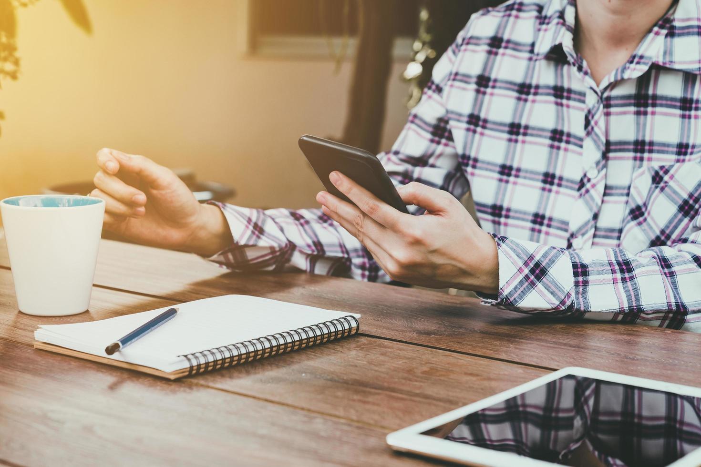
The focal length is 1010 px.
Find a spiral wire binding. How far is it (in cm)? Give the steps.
Position in the image: (271, 345)
Edge pixels: (189, 365), (359, 323)
Span in pixels = sqrt((359 - 189)^2 + (365 - 323)^2) = 175 px
True span ≈ 11.8 cm
Distance from the camera = focal length * true span / span in pixels = 1010 * 11.8 / 175 = 68.1 cm
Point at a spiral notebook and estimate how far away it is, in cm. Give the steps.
Position in the image: (202, 334)
Edge pixels: (34, 345), (356, 323)
Span in pixels = sqrt((356 - 34)^2 + (345 - 323)^2) = 323 px
True span ≈ 22.1 cm
Distance from the camera = focal length * true span / span in pixels = 1010 * 22.1 / 323 = 69.1 cm
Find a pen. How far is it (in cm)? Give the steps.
Position in the image: (140, 331)
Edge pixels: (105, 353), (177, 309)
Span in pixels = sqrt((177 - 105)^2 + (353 - 309)^2) = 84 px
True span ≈ 5.6 cm
Distance from the camera = focal length * true span / span in pixels = 1010 * 5.6 / 84 = 67.3 cm
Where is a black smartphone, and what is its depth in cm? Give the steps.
Position in the image: (350, 168)
Edge pixels: (299, 140), (406, 206)
Span in pixels = sqrt((406 - 299)^2 + (206 - 140)^2) = 126 px
True span ≈ 9.8 cm
Distance from the camera = focal length * true span / span in pixels = 1010 * 9.8 / 126 = 78.6 cm
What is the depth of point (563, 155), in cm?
109.4
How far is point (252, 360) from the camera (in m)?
0.675
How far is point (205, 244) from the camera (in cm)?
96.5
